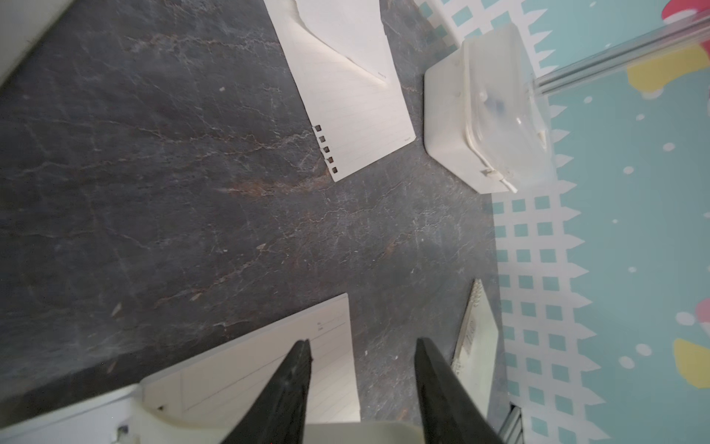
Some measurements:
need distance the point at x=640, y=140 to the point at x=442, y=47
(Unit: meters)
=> 0.44 m.
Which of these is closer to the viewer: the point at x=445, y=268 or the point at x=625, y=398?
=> The point at x=445, y=268.
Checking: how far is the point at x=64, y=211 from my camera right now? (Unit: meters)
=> 0.11 m.
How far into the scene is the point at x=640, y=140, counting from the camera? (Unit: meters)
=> 0.50 m.
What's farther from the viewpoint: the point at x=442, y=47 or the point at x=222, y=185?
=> The point at x=442, y=47.
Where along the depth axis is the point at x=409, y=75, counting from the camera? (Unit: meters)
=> 0.36 m.
